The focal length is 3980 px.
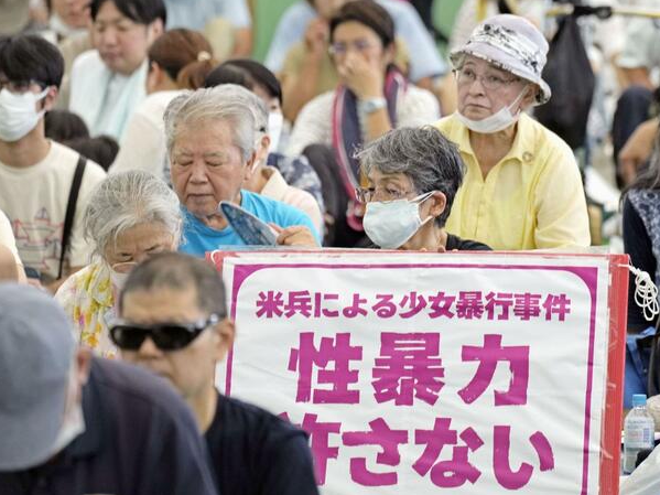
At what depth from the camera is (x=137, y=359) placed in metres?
9.46

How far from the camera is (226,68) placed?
18015 millimetres

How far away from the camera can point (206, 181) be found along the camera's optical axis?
48.3 feet

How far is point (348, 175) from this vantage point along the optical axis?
2000 cm

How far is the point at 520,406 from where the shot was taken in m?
13.3

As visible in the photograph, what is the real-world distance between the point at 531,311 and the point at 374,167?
1.12 m

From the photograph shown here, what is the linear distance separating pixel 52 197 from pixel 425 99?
161 inches

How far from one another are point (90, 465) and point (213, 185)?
20.1ft

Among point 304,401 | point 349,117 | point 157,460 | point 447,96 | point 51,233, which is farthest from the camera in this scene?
point 447,96

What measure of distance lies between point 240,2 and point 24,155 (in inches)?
358

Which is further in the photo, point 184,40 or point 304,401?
point 184,40

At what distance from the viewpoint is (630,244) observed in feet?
55.2

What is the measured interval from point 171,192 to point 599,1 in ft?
45.3

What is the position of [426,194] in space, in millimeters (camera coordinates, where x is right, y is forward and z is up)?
(344, 14115, 188)

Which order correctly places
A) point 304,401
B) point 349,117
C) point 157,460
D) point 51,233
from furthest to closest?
point 349,117 > point 51,233 > point 304,401 > point 157,460

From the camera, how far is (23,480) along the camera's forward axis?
864cm

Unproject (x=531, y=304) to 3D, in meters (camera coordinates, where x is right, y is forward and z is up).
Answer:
(0.68, 13.37, -0.19)

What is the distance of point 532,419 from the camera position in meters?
13.3

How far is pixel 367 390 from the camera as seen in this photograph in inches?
526

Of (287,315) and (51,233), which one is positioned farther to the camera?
(51,233)

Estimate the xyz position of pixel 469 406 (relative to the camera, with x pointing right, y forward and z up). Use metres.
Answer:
(0.47, 13.28, -0.53)

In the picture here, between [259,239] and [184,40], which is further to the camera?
[184,40]

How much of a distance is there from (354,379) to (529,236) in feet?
9.00
